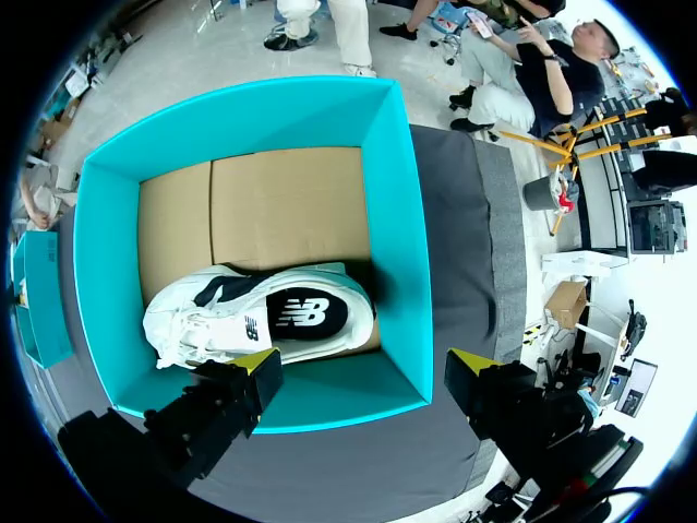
If I'm looking through this camera, how far away is the point at 528,236 in cm? Reply in plain English.
Answer:
Seen from the camera, the point at 528,236 lies at a depth of 125.6 cm.
Which is nearer to the camera, would you say: the point at 312,108 or the point at 543,280? Reply in plain English.
Answer:
Looking at the point at 312,108 and the point at 543,280, the camera sits closer to the point at 312,108.
Tell me if the point at 254,95 is nearer to the camera than 30 cm.
Answer:
Yes.
Report the depth value at the point at 262,327. (Unit: cm) Reply in plain English.
Answer:
The camera is separated from the point at 262,327 by 18.3 cm.
What depth does the camera see the point at 324,125 at in cm? Reply in plain English.
Answer:
Seen from the camera, the point at 324,125 lies at a depth of 22.5 cm.
How far apart, point to point, are the point at 324,125 and the point at 528,236 in cm? Reply in plain English.
Answer:
The distance of the point at 324,125 from the point at 528,236 is about 166.0 cm.
Compute the depth of the point at 244,443 in camera coordinates. (Unit: cm) Reply in plain English.
Answer:
In camera coordinates, the point at 244,443 has a depth of 27.0 cm.
If you measured straight from the point at 312,108 to the point at 543,280 with a ruler, what would you get in cm? Reply in plain English.
Answer:
The direct distance between the point at 312,108 and the point at 543,280 works out to 191.4 cm.
